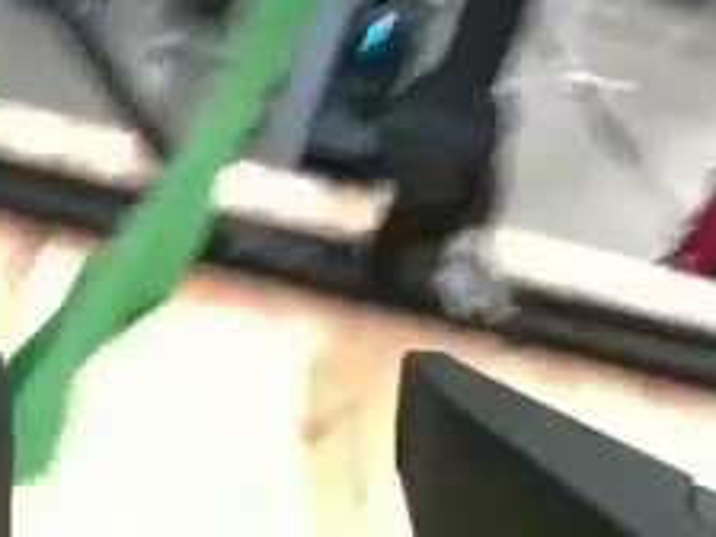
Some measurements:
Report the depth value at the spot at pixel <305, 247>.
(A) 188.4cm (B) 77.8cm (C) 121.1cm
B
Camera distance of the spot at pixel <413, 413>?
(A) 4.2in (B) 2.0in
A
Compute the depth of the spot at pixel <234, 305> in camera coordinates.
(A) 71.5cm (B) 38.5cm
A
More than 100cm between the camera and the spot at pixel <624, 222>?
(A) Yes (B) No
A
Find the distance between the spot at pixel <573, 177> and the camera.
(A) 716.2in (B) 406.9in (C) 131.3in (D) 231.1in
C
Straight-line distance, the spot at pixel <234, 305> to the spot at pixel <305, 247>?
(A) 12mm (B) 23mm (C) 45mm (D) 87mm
D
